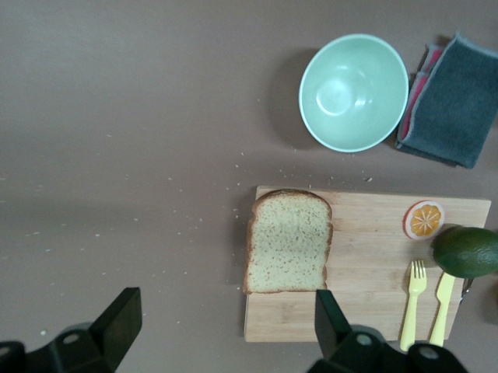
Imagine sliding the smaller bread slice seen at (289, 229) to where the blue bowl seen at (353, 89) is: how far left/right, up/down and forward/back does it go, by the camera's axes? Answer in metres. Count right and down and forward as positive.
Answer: +0.071, -0.168, -0.028
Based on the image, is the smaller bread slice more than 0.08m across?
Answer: yes
